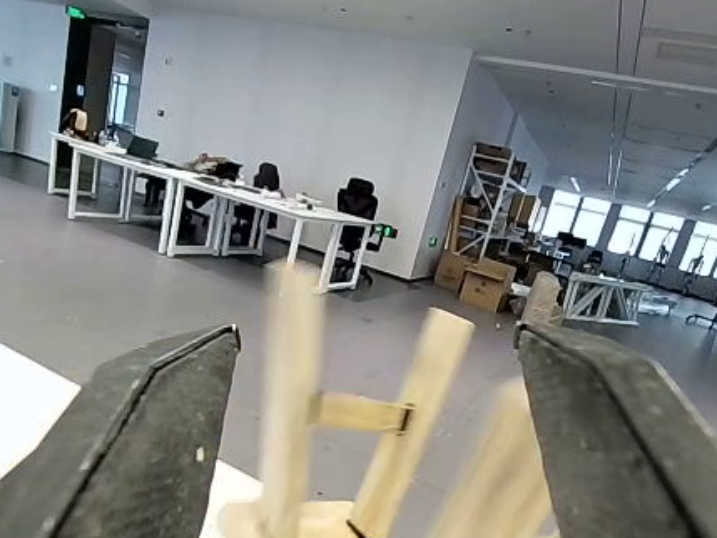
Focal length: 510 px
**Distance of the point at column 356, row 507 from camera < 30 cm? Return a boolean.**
false

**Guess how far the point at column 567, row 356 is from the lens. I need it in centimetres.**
approximately 7.5 cm

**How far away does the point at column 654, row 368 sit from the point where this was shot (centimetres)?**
approximately 6.7 cm

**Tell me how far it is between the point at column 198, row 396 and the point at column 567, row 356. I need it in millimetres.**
approximately 59 mm

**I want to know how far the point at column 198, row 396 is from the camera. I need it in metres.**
approximately 0.082 m

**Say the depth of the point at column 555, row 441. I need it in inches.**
approximately 3.1 in

